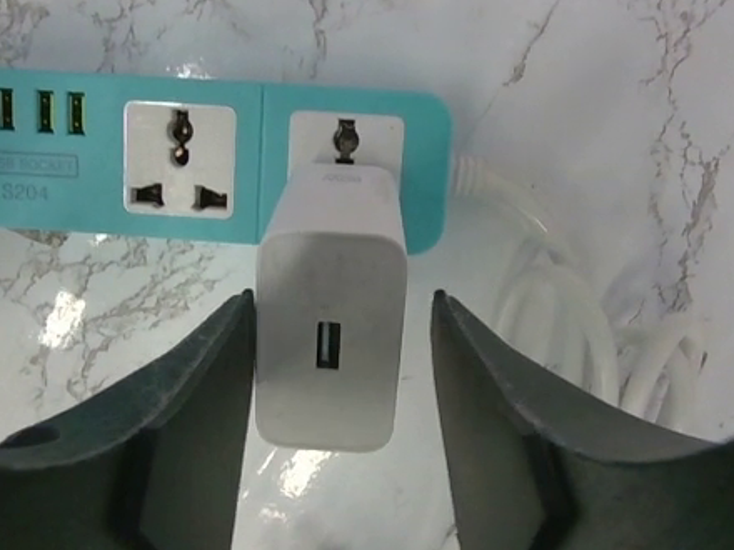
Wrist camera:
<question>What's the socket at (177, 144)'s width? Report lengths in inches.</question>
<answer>Best guess: 1.3in.</answer>
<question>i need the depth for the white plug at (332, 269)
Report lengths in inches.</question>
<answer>I'd estimate 5.3in.</answer>
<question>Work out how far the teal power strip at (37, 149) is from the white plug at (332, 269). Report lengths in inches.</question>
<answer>It's about 4.5in.</answer>
